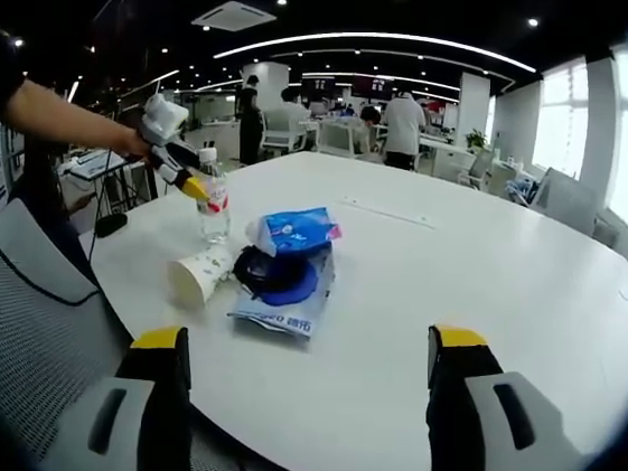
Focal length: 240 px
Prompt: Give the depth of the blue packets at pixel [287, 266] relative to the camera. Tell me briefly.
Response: 35 centimetres or so.

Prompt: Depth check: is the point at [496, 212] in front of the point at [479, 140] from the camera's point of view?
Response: yes

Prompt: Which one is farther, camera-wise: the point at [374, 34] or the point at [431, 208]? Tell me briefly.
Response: The farther one is the point at [374, 34].

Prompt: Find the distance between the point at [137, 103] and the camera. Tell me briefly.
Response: 59 centimetres, roughly.

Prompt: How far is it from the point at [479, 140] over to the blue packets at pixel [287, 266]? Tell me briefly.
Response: They're about 377 centimetres apart.

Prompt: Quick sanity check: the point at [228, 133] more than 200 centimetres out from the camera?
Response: yes

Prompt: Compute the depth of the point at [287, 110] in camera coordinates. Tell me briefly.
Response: Around 269 centimetres.

